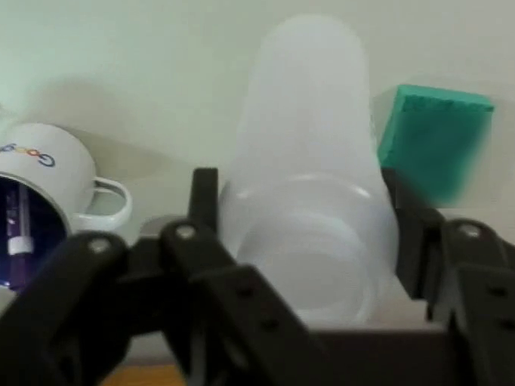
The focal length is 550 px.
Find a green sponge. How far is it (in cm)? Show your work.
Position in the image: (433, 142)
Edges: (387, 124), (476, 156)
Size in pixels = √((476 − 387)² + (156 − 124)²) = 95 px
Physical size ≈ 6.8 cm
Distance from the camera = focal length × physical size / size in pixels = 550 × 6.8 / 95 = 39.4 cm
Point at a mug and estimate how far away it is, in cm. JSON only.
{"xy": [56, 173], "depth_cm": 38.5}
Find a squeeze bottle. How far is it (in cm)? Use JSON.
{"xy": [309, 94], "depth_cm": 19.5}
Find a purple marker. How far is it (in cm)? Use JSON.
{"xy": [20, 237], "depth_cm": 39.4}
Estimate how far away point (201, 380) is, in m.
0.10
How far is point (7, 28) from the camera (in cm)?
40.2
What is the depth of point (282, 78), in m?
0.21
